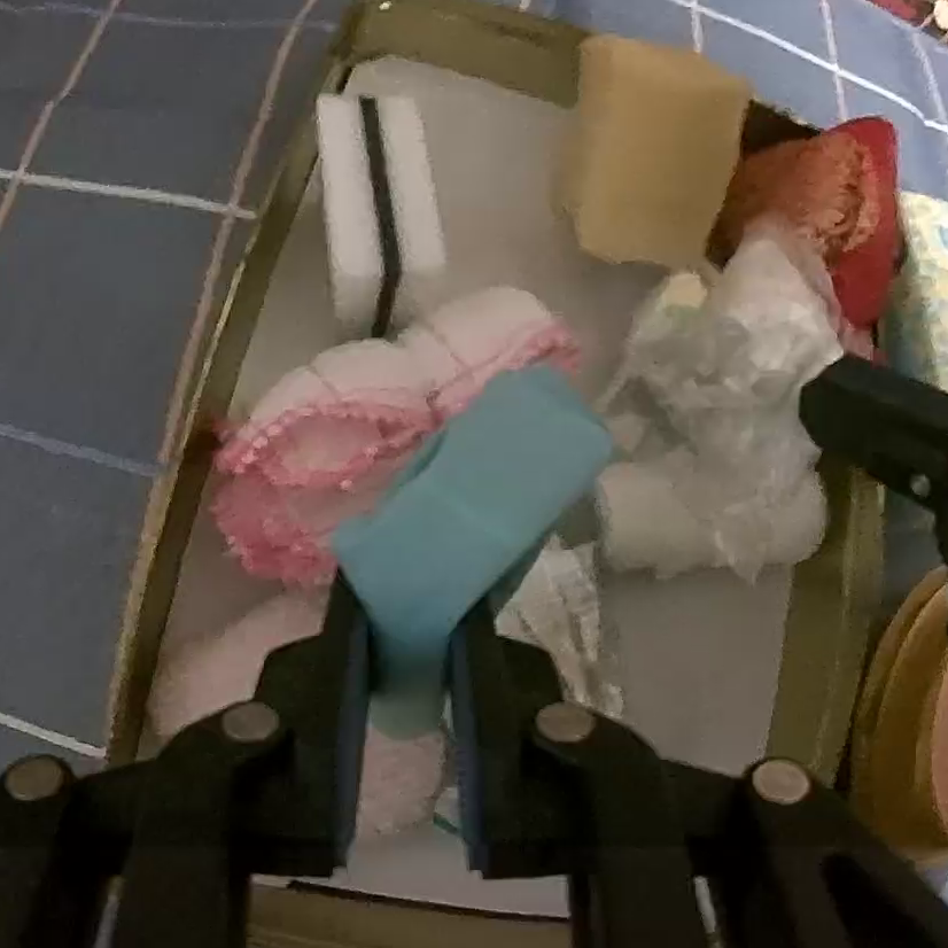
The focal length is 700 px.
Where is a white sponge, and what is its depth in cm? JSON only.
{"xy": [387, 249], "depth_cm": 16.5}
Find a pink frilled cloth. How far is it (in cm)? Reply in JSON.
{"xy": [317, 451], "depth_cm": 16.1}
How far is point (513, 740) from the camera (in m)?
0.074
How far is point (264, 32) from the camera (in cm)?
25.5
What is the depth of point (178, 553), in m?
0.170
